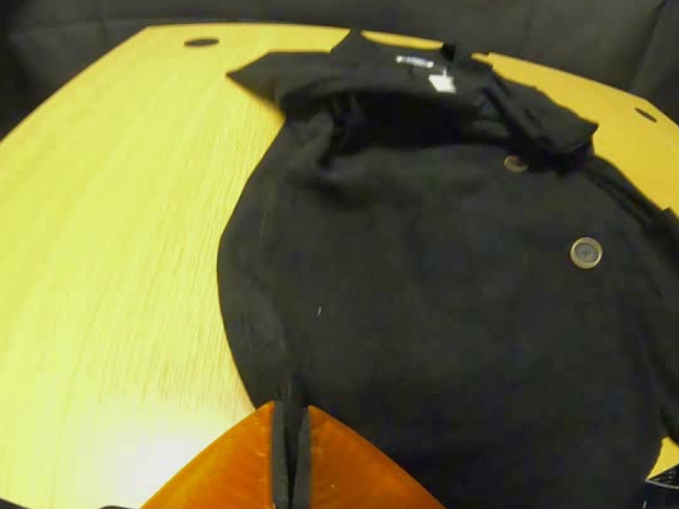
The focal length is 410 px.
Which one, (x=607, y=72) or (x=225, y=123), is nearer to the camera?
(x=225, y=123)

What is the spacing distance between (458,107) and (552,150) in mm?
85

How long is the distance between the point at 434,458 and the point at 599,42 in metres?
0.99

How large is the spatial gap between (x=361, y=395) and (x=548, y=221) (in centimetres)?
18.3

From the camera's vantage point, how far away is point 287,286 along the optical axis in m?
0.19

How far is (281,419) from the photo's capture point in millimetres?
128

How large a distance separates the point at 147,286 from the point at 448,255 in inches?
6.23

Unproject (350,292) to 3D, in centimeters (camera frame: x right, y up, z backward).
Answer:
(0.6, -2.1, -19.2)

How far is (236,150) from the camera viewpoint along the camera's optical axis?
0.28 m

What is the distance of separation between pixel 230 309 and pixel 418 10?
2.584 ft

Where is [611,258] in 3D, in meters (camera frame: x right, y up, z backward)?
(0.183, -0.004, -0.226)

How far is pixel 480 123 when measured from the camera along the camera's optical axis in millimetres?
295

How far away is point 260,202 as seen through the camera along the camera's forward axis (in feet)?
0.75

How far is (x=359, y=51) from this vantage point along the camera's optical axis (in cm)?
44.6

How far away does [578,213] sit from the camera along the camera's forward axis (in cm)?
25.5

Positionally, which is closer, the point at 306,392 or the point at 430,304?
the point at 306,392

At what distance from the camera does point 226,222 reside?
0.725 ft

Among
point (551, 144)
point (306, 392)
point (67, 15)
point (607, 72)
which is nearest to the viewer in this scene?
point (306, 392)

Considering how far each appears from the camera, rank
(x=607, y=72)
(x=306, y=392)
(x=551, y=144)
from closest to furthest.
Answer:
1. (x=306, y=392)
2. (x=551, y=144)
3. (x=607, y=72)

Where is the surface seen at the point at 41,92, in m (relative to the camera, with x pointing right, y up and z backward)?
(-0.701, 0.444, -0.688)

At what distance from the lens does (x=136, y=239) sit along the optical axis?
7.95 inches

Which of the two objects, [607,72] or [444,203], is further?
[607,72]

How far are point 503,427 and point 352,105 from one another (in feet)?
0.80
